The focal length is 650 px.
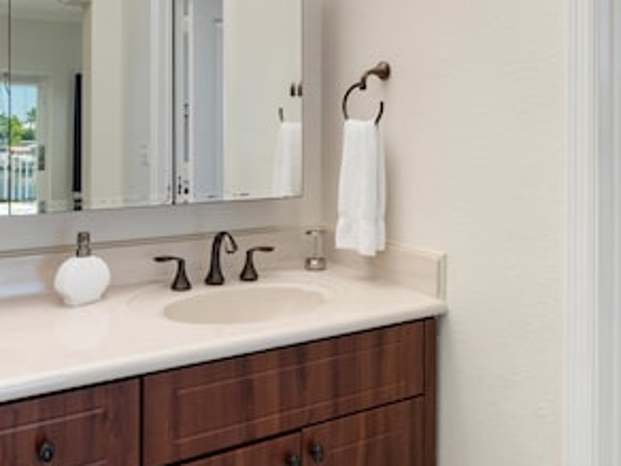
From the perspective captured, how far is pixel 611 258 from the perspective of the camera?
129cm

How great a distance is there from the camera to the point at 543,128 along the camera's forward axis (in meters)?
1.35

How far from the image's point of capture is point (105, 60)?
5.41 ft

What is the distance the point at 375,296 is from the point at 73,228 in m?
0.81

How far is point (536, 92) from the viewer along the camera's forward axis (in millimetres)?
1353

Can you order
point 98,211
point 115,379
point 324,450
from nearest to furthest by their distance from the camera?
1. point 115,379
2. point 324,450
3. point 98,211

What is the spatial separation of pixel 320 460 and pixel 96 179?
875mm

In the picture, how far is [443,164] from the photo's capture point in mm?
1608

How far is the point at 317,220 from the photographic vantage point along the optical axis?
6.95 ft

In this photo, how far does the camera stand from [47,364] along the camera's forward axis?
45.8 inches

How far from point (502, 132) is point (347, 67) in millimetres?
654

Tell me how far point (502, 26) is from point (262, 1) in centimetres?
76

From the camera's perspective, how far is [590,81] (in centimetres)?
124

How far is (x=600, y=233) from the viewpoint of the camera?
128cm

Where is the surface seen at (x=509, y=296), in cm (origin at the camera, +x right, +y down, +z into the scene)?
(44, 13, 147)

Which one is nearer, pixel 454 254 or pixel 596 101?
pixel 596 101

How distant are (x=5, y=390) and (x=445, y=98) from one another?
113cm

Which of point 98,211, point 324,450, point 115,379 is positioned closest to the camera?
point 115,379

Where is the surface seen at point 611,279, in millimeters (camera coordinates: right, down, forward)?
(588, 86, 1297)

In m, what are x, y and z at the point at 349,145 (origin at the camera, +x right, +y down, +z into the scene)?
(0.11, -0.24, 1.76)

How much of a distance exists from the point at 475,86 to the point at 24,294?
122 cm

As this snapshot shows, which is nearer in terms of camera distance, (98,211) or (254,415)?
(254,415)

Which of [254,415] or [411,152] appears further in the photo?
[411,152]
